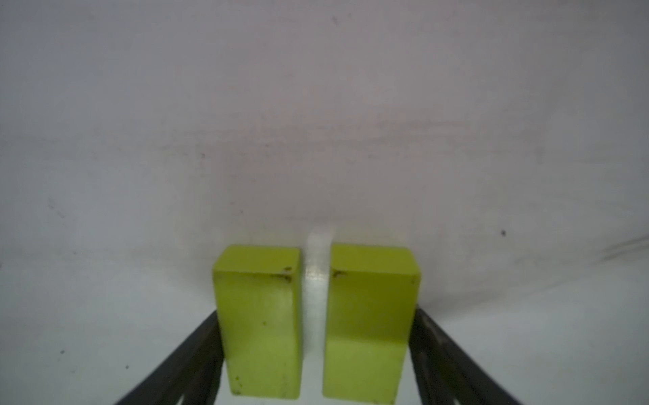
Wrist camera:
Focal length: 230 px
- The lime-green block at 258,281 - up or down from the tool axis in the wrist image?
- Camera frame says up.
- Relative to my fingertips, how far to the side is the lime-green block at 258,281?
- Close to 19 mm to the left.
